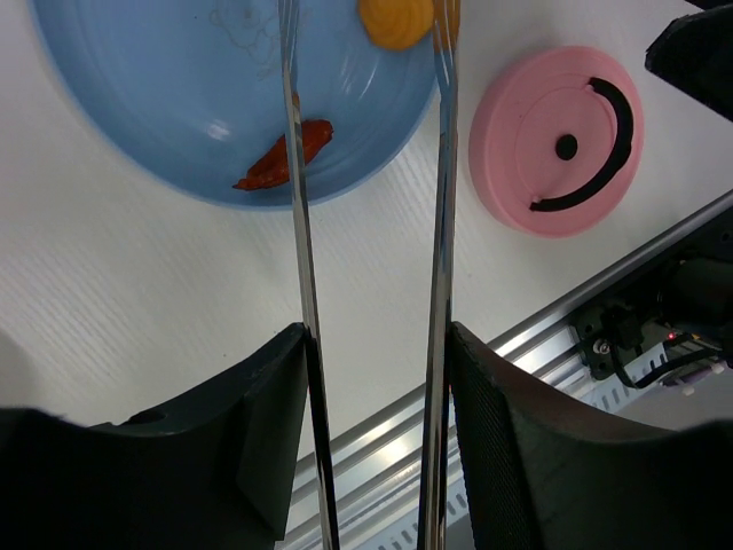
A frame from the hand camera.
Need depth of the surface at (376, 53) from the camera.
approx. 25.6 centimeters

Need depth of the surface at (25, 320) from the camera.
approx. 25.1 centimeters

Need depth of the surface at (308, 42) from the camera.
approx. 24.6 centimeters

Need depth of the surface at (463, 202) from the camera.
approx. 30.3 centimeters

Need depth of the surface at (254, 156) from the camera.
approx. 25.4 centimeters

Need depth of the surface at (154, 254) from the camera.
approx. 26.0 centimeters

